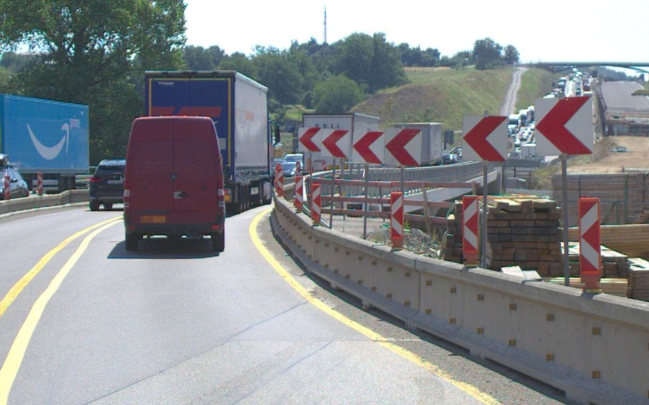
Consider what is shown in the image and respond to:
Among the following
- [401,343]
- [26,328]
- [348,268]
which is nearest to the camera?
[401,343]

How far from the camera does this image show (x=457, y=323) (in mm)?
21322

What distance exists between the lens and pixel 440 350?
1983 centimetres

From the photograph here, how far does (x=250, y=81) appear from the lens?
2277 inches

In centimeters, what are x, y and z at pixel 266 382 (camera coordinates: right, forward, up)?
(-47, 1677, -146)

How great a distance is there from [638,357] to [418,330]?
8347 mm

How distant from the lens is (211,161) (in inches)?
1537

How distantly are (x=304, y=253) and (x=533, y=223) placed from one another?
5.79m

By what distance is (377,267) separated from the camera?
28.7m

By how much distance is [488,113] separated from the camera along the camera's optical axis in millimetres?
22436

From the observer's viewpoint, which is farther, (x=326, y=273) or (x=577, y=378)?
(x=326, y=273)

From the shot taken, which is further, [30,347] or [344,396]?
[30,347]

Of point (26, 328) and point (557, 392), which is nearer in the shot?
point (557, 392)

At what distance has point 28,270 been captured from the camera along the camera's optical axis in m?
33.3

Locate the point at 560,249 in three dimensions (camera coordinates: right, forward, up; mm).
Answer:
(3930, 34378, -770)

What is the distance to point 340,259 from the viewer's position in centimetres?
3375

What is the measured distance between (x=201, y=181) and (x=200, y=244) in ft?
8.78

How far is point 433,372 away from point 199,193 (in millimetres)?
21704

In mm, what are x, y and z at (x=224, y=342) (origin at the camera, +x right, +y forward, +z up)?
(-1021, 21100, -1425)

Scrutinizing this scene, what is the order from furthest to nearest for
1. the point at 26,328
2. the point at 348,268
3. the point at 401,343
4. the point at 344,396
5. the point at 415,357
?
1. the point at 348,268
2. the point at 26,328
3. the point at 401,343
4. the point at 415,357
5. the point at 344,396

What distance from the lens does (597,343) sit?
15262 millimetres

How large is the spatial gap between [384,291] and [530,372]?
9.69m

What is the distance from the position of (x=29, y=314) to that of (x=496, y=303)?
286 inches
